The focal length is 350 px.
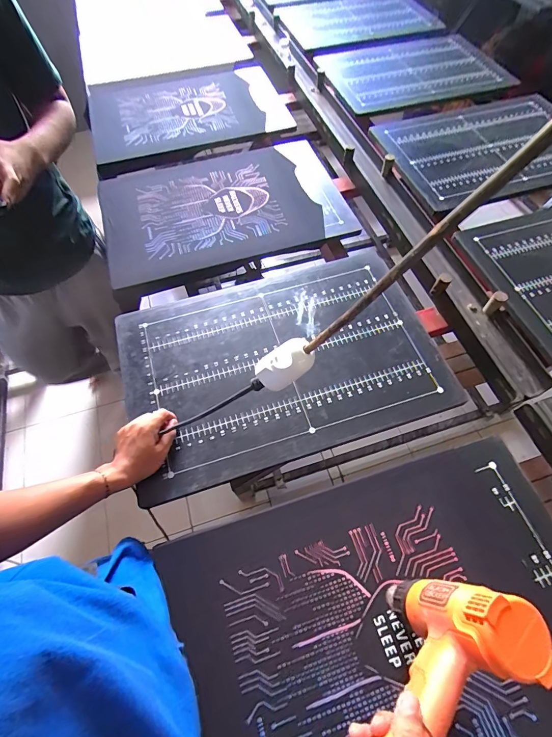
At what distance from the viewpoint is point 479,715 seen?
0.444m

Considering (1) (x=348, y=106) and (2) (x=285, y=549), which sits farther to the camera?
(1) (x=348, y=106)

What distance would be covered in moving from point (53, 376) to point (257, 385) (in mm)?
971

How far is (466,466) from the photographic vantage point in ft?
1.935

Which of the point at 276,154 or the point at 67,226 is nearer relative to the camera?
the point at 67,226

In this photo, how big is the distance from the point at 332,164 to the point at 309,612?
2.330m

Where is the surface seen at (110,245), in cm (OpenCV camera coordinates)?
(-43.2, -31.9, 92.3)

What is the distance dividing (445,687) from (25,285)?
40.02 inches

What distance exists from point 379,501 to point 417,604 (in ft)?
0.589

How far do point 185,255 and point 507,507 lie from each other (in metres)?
0.834

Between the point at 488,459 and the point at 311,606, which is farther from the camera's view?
the point at 488,459

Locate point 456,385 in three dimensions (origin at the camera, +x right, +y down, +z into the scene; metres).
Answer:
(0.337, 0.032, 0.663)

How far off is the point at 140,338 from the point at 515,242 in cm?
89.4

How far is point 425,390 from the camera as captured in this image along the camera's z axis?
66.0 centimetres

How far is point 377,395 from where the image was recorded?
2.166 feet

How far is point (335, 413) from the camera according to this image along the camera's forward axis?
0.642m

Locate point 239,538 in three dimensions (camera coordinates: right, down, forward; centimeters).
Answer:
(-5.6, 26.3, 54.6)

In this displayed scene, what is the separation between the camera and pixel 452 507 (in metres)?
0.562

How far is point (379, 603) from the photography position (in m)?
0.501

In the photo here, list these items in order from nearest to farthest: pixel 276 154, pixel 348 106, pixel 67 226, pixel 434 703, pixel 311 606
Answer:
pixel 434 703
pixel 311 606
pixel 67 226
pixel 276 154
pixel 348 106

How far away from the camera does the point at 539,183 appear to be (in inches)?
39.31

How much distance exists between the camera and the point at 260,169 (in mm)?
1014

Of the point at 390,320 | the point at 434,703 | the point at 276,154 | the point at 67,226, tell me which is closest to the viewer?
the point at 434,703
